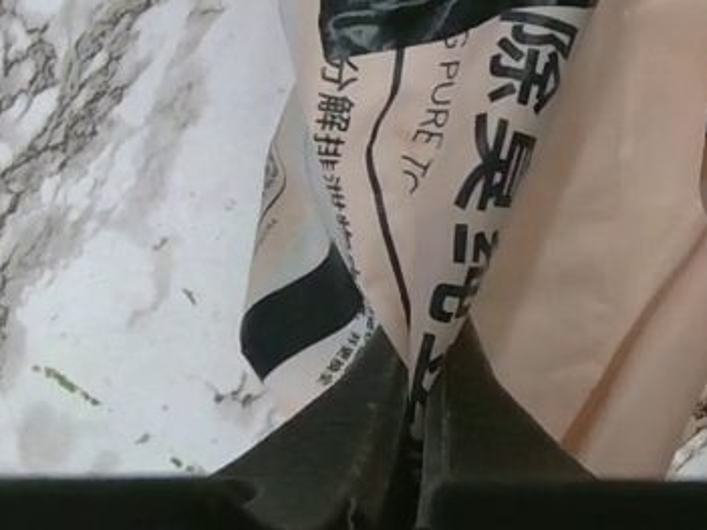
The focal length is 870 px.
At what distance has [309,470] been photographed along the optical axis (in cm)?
8.3

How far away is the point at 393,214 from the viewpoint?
114 mm

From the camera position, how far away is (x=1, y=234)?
0.314 m

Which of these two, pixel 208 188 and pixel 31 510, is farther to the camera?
pixel 208 188

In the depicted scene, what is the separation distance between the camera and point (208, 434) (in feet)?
1.012

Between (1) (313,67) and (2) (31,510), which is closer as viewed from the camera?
(2) (31,510)

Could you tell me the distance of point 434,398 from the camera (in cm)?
10.4

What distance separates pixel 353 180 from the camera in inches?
4.60

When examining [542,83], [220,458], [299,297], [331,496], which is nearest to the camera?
[331,496]

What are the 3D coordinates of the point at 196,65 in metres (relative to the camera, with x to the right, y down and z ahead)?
(-0.048, -0.063, 0.279)

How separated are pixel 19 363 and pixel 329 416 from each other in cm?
25.3

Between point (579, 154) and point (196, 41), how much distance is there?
0.181 m

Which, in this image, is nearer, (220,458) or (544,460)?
(544,460)

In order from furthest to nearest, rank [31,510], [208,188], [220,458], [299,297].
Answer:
[220,458] → [208,188] → [299,297] → [31,510]

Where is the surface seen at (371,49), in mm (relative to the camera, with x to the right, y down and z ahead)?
(3, -29, 115)

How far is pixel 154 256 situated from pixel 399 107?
0.653 feet

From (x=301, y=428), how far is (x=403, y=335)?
0.023 metres

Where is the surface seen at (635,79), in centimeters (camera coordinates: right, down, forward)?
(4.1, -2.7, 12.3)

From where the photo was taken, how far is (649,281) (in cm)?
13.1

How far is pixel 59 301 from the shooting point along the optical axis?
313mm

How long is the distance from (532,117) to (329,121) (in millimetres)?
28

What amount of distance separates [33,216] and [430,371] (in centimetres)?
23.2

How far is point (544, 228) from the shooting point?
0.128 meters
